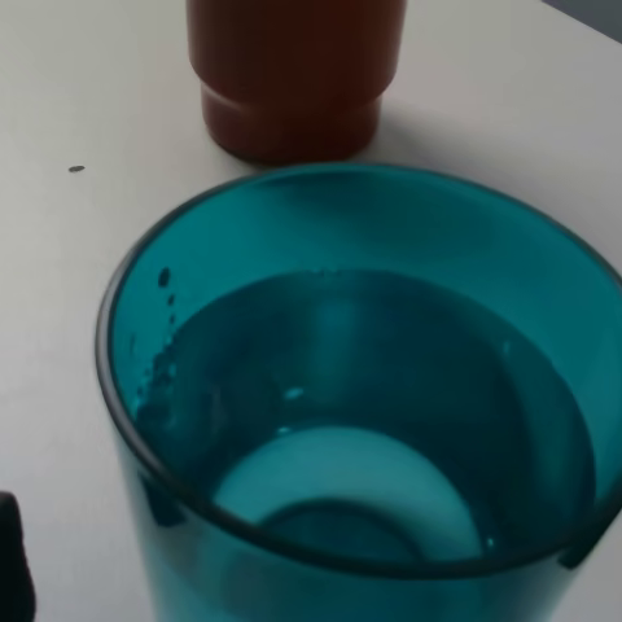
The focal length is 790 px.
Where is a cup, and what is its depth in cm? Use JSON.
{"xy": [296, 74], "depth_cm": 26.4}
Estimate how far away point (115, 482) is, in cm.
19.3
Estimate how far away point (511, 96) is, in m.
0.34
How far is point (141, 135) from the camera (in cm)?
30.0
